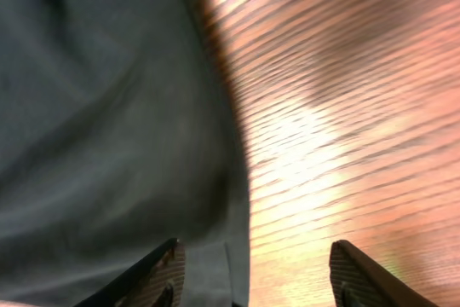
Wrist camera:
**How far must the end effector move forward until its tips are level with the grey-blue garment located at (116, 165)? No need to be exact. Tell me briefly.**
Approximately 0.06 m.

**Gripper needs to face the grey-blue garment located at (116, 165). What's the shift across and up/down? No need to be exact. Use a full sentence.**
Move 0.08 m to the left and 0.00 m up to align with the grey-blue garment located at (116, 165).

